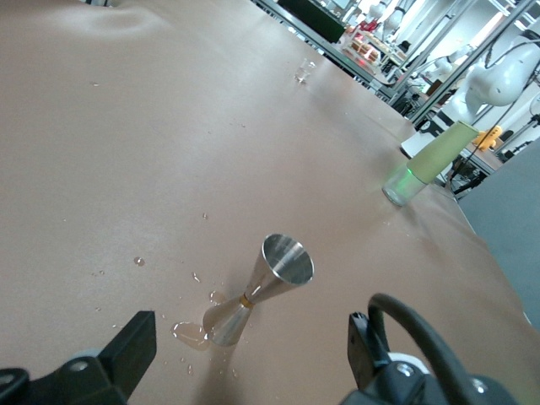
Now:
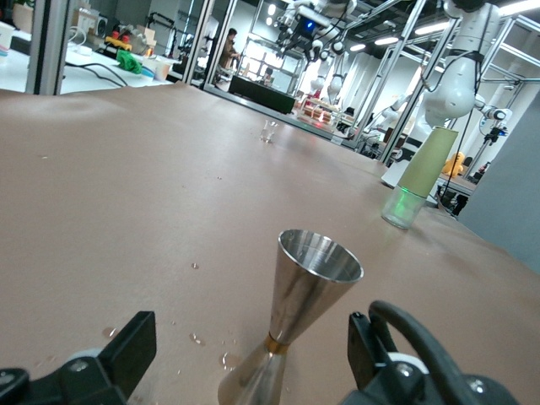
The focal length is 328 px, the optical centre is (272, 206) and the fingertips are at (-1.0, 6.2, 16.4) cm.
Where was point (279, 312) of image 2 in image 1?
[252, 286]
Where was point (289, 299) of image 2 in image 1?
[260, 281]
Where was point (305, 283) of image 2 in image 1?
[272, 277]
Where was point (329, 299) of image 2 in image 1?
[285, 292]
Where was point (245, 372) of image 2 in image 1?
[223, 311]
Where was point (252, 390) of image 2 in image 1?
[225, 322]
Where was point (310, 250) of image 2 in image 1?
[286, 248]
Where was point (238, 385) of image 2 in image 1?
[217, 316]
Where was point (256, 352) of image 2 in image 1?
[233, 301]
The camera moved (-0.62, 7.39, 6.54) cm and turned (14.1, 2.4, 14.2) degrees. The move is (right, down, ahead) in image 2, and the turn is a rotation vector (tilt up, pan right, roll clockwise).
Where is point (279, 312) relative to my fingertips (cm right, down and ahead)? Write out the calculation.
In image 1: (252, 286)
Lens distortion: small
Without the rotation = (252, 286) rotated by (-14.1, -2.4, -14.2) degrees = (269, 383)
Disparity in y = 383 - 312 = 71 px
Pixels from centre = 383 - 206 = 177 px
Depth = (focal length × move down - pixels from centre × move ahead) / disparity = (328 × 7.39 - 177 × 6.54) / 71 = (2423.92 - 1157.58) / 71 = 1266.34 / 71 = 17.8 cm
Right of the camera = (x - centre x) × depth / focal length = (279 - 272) × 17.8 / 328 = 0.4 cm
Down from the camera = (y - centre y) × depth / focal length = (312 - 206) × 17.8 / 328 = 5.8 cm
Offset = (right, down, depth) - fingertips = (0.4, 5.8, 17.8) - (-1.0, 6.2, 16.4) = (1.4, -0.4, 1.4) cm
Would closing now pinch that exact spot? maybe
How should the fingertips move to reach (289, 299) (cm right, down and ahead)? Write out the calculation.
In image 1: (260, 281)
Lens distortion: small
Without the rotation = (260, 281) rotated by (-14.1, -2.4, -14.2) degrees = (276, 375)
Disparity in y = 375 - 299 = 76 px
Pixels from centre = 375 - 206 = 169 px
Depth = (focal length × move down - pixels from centre × move ahead) / disparity = (328 × 7.39 - 169 × 6.54) / 76 = (2423.92 - 1105.26) / 76 = 1318.66 / 76 = 17.4 cm
Right of the camera = (x - centre x) × depth / focal length = (289 - 272) × 17.4 / 328 = 0.9 cm
Down from the camera = (y - centre y) × depth / focal length = (299 - 206) × 17.4 / 328 = 4.9 cm
Offset = (right, down, depth) - fingertips = (0.9, 4.9, 17.4) - (-1.0, 6.2, 16.4) = (1.9, -1.3, 1.0) cm
Would closing now pinch that exact spot? maybe
